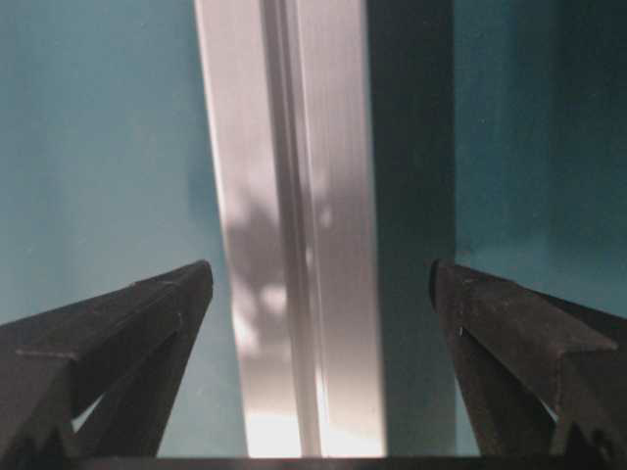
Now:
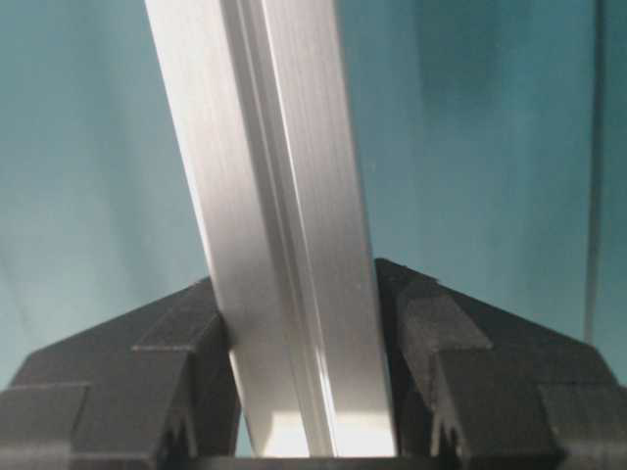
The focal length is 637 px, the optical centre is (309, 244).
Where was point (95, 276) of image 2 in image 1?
out of view
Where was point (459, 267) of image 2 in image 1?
out of view
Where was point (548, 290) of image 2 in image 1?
out of view
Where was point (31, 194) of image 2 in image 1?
out of view
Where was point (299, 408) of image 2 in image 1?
moved
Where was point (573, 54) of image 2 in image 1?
out of view
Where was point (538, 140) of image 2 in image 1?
out of view
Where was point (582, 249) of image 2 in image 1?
out of view
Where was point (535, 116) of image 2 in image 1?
out of view
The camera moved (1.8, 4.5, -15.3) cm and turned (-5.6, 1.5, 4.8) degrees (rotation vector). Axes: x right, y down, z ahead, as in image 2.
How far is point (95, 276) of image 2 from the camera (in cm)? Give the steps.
Same point in image 1: out of view, so can't triangulate
Depth by eye ≈ 36.6 cm
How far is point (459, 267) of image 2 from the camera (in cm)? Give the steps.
Same point in image 1: out of view, so can't triangulate
Depth by eye ≈ 35.7 cm
